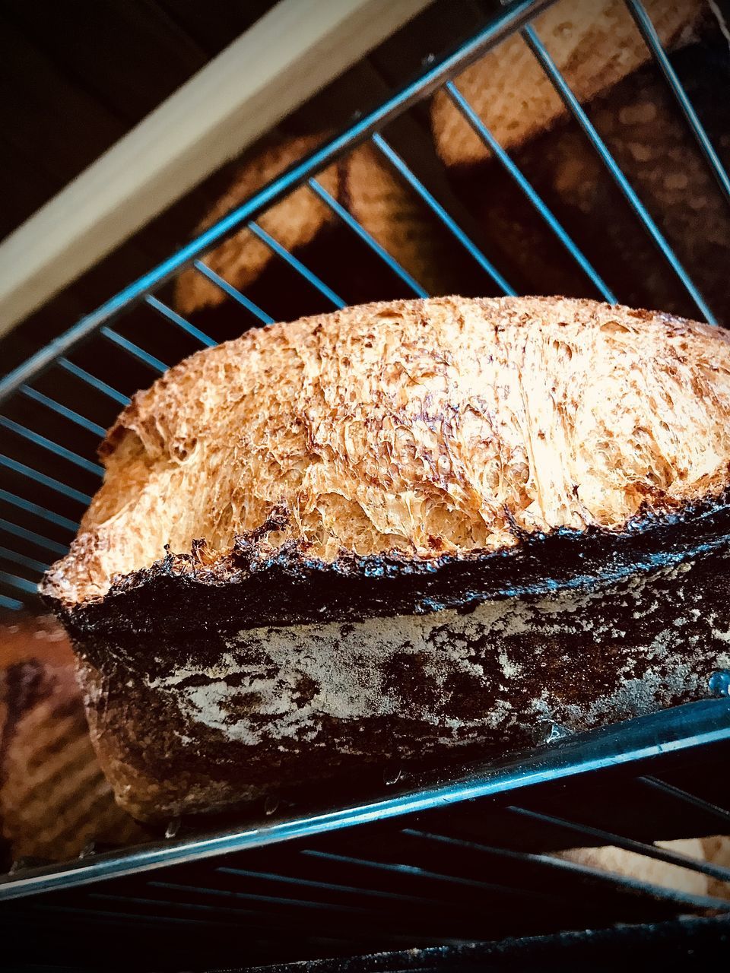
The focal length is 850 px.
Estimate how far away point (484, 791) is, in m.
0.260
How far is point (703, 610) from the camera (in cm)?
28.4
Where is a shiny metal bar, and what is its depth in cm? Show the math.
Location: (615, 169)
Edges: (525, 30), (712, 321)
Size in pixels = sqrt((712 - 525)^2 + (321 - 30)^2) = 346 px
Real size: about 14.0 cm
Depth = focal length * real size / size in pixels = 850 * 14.0 / 346 = 34.4 cm
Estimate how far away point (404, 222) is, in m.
0.410
